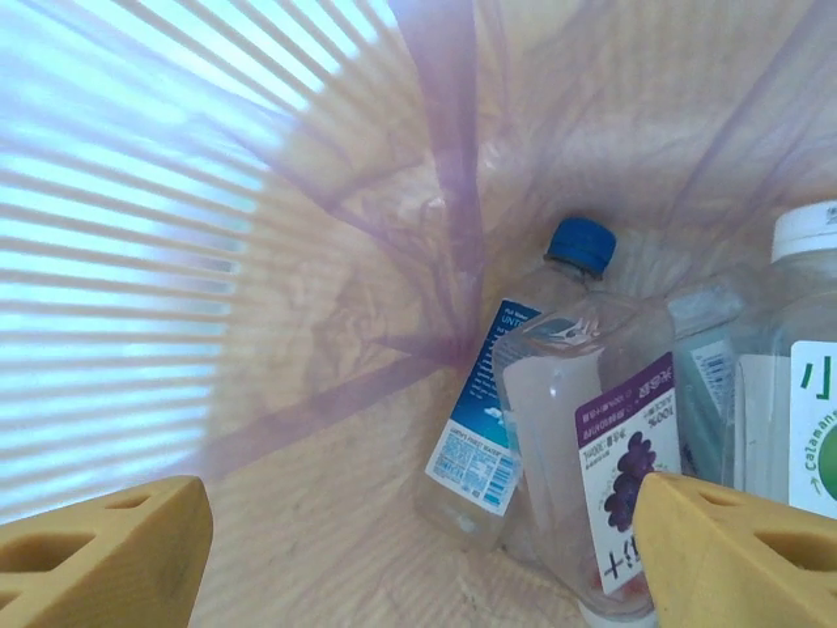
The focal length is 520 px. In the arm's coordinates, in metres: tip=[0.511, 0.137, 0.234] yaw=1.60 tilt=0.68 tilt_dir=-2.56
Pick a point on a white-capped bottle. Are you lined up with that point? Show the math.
White-capped bottle: pixel (804, 394)
Where the gripper would land if it went straight down: (541, 428)
Offset right in the picture ≈ 0.086 m
Offset up in the picture ≈ 0.014 m
Picture right, in the arm's axes = (cos(yaw), sin(yaw)) = (cos(1.60), sin(1.60)) = (-0.029, 1.000)
Picture up, in the arm's axes = (-sin(yaw), cos(yaw)) = (-1.000, -0.029)
Move = offset right · picture right + offset up · picture up = 0.086 · (-0.029, 1.000) + 0.014 · (-1.000, -0.029) = (-0.016, 0.086) m
Goal = tip + move = (0.511, 0.137) + (-0.016, 0.086) = (0.495, 0.223) m
Distance to move = √((-0.016)² + 0.086²) = 0.087 m
Lined up (within 0.02 m)? 0.087 ≥ 0.02, so no
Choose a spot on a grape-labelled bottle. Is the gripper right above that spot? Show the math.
Grape-labelled bottle: pixel (627, 478)
Where the gripper would land if it went straight down: (541, 428)
Offset right in the picture ≈ 0.030 m
Offset up in the picture ≈ -0.019 m
Picture right, in the arm's axes = (cos(yaw), sin(yaw)) = (cos(1.60), sin(1.60)) = (-0.029, 1.000)
Picture up, in the arm's axes = (-sin(yaw), cos(yaw)) = (-1.000, -0.029)
Move = offset right · picture right + offset up · picture up = 0.030 · (-0.029, 1.000) + (-0.019) · (-1.000, -0.029) = (0.018, 0.031) m
Goal = tip + move = (0.511, 0.137) + (0.018, 0.031) = (0.529, 0.168) m
Distance to move = √(0.018² + 0.031²) = 0.036 m
Lined up (within 0.02 m)? 0.036 ≥ 0.02, so no
